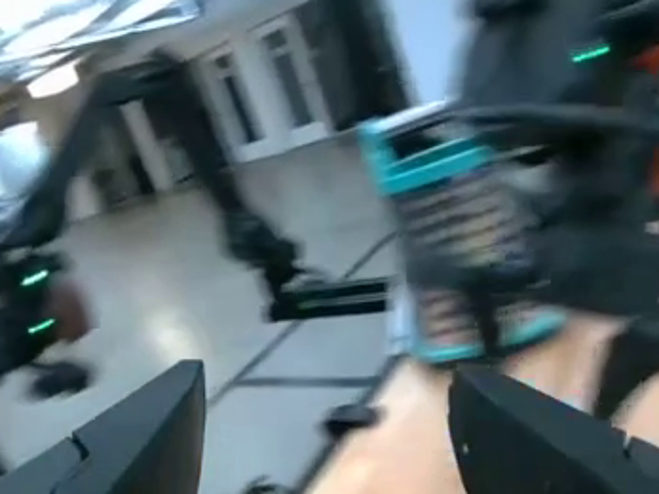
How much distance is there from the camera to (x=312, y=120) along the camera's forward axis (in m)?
5.548

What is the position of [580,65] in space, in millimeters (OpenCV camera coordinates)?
(106, -77, 278)

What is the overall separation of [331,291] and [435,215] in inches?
13.49

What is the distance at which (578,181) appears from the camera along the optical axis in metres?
0.310

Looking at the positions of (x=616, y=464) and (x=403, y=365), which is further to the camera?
(x=403, y=365)

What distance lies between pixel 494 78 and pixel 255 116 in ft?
17.807

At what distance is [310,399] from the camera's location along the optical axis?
8.466ft

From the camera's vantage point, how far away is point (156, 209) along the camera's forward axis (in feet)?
18.045

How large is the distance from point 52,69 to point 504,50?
18.288ft

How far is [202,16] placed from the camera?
17.492 ft

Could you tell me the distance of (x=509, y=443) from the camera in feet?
0.280

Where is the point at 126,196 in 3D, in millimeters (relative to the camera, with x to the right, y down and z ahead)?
(-1804, -445, 5306)

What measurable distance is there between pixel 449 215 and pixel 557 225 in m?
0.304

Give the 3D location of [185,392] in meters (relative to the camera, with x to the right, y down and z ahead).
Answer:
(-0.021, 0.021, 0.088)

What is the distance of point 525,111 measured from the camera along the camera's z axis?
27.7 centimetres

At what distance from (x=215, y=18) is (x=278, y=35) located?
56.5 cm

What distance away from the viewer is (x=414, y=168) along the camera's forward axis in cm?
62.6

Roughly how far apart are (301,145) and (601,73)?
543.7 cm

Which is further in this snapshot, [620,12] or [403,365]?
[403,365]

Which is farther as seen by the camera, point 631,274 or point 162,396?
point 631,274

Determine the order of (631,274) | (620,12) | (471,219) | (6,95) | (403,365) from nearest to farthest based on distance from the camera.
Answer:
(631,274) < (620,12) < (471,219) < (403,365) < (6,95)

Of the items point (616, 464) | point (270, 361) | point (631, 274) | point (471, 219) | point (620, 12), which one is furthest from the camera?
point (270, 361)

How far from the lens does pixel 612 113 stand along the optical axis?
11.71 inches
